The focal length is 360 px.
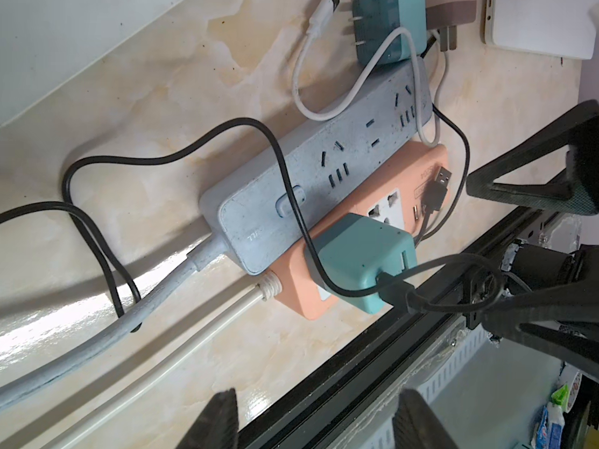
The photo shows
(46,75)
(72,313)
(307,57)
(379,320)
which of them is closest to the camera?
(46,75)

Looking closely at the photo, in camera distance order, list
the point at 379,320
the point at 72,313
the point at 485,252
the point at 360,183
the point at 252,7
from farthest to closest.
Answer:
the point at 485,252 > the point at 379,320 > the point at 360,183 > the point at 252,7 > the point at 72,313

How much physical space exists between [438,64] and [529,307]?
0.695ft

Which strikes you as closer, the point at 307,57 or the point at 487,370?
the point at 307,57

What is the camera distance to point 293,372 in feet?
0.847

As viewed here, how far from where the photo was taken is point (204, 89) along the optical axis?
0.178 meters

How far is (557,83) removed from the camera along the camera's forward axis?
1.510 feet

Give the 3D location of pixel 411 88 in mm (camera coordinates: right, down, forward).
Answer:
(75, -85, 237)

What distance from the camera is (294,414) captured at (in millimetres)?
264

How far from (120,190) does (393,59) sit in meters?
0.173

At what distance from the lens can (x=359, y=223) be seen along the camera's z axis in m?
0.199

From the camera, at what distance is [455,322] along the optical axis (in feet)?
1.303

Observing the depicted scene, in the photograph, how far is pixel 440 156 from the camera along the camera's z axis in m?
0.266

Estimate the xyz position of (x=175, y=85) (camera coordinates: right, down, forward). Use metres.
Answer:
(-0.058, -0.061, 0.169)

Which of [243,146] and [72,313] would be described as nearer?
[72,313]

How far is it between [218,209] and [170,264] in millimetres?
41

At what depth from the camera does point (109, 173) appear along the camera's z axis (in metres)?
0.160

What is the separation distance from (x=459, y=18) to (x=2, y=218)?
11.24 inches

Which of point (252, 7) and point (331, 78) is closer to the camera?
point (252, 7)

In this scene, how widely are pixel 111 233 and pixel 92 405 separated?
0.079 m

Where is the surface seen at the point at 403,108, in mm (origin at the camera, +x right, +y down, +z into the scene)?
(69, -72, 234)

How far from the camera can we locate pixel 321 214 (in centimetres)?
20.6

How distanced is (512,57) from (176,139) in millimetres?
366
